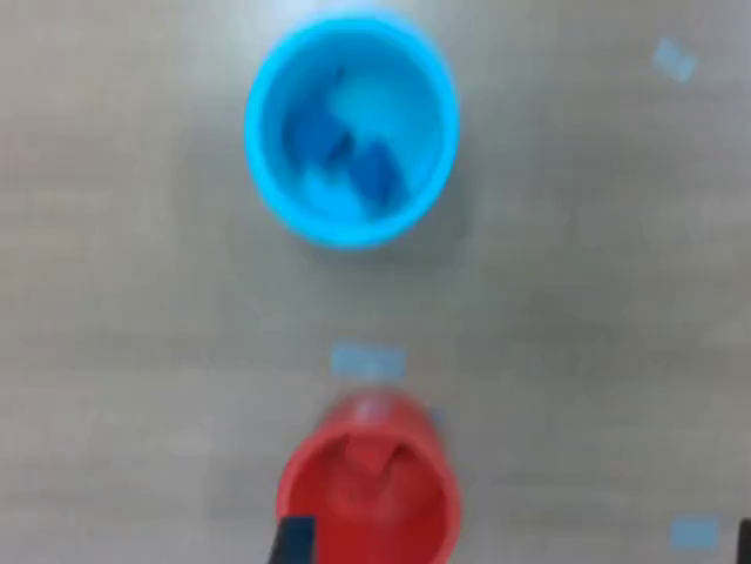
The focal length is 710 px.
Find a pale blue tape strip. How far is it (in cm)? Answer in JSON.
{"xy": [366, 363], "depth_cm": 42.9}
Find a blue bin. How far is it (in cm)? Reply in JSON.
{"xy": [379, 81], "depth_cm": 39.0}
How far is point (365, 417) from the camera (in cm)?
36.9
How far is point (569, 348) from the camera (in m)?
0.42
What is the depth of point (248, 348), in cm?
43.3
